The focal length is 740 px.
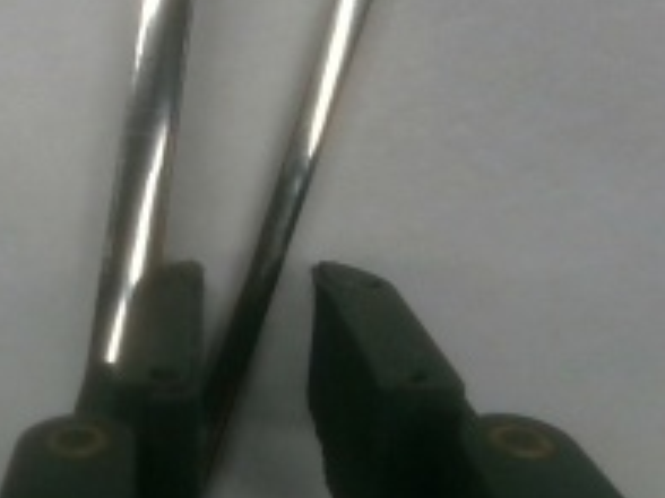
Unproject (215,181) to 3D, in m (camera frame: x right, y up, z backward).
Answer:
(-0.017, 0.010, -0.108)

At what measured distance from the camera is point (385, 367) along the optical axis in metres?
0.073

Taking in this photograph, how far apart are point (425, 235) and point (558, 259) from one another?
20 mm

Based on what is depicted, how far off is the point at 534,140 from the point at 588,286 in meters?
0.023

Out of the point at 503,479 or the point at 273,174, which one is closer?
the point at 503,479

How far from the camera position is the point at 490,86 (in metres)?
0.113

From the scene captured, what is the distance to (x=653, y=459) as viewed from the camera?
0.395ft

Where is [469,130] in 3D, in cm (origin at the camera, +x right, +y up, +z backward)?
(1.9, 1.7, -11.3)

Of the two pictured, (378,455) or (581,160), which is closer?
(378,455)

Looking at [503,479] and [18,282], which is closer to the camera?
[503,479]

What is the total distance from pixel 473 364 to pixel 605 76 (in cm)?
4.6

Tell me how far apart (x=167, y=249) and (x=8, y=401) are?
0.034m

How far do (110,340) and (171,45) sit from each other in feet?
0.146

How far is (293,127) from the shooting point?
0.359ft

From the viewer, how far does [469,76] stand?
11.3 cm

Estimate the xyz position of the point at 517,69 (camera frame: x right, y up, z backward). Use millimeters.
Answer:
(26, 26, -113)

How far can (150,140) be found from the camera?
107 millimetres

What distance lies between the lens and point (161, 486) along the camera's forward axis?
0.068 metres

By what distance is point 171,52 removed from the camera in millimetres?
106

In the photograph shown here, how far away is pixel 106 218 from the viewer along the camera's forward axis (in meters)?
0.106
